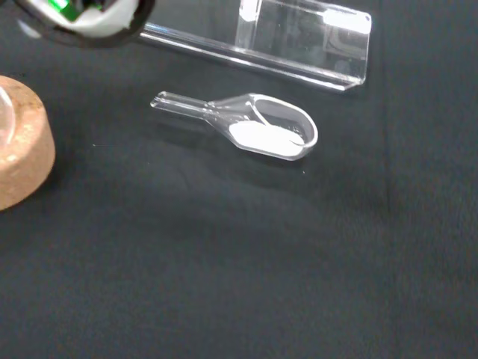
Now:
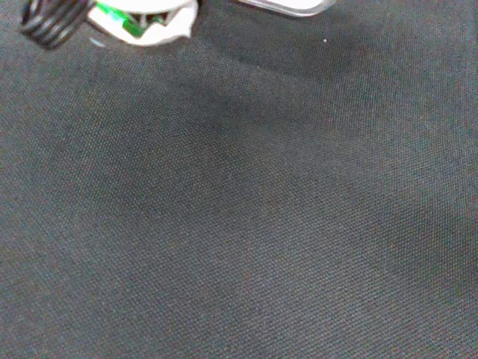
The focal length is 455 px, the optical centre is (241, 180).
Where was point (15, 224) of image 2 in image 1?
[160, 274]
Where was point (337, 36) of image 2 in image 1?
[309, 167]
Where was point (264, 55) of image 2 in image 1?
[270, 181]
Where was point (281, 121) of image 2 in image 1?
[282, 217]
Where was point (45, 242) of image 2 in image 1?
[176, 282]
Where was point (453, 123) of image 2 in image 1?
[373, 214]
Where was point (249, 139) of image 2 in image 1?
[266, 227]
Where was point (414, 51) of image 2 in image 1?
[351, 173]
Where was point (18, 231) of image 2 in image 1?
[162, 277]
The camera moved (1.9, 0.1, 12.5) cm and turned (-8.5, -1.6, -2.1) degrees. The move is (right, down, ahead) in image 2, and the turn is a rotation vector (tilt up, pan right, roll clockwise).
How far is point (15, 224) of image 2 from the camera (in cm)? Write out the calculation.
Same point in image 1: (160, 274)
Lens distortion: small
With the camera's turn undone = (160, 274) rotated by (8.5, 1.6, 2.1) degrees = (172, 202)
Parallax in x = 172 - 15 = 157 px
Pixels from centre = 172 - 241 = -69 px
Depth = (focal length · move right - pixels from centre · move ahead) / parallax = (455 · 1.9 - (-69) · 12.5) / 157 = (864.5 - (-862.5)) / 157 = 1727 / 157 = 11.0 cm
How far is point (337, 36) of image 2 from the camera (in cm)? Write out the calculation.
Same point in image 1: (309, 167)
Lens distortion: small
With the camera's turn undone = (309, 167) rotated by (8.5, 1.6, 2.1) degrees = (325, 101)
Parallax in y = 101 - 36 = 65 px
Pixels from centre = 101 - 180 = -79 px
Depth = (focal length · move down - pixels from centre · move ahead) / parallax = (455 · 0.1 - (-79) · 12.5) / 65 = (45.5 - (-987.5)) / 65 = 1033 / 65 = 15.9 cm
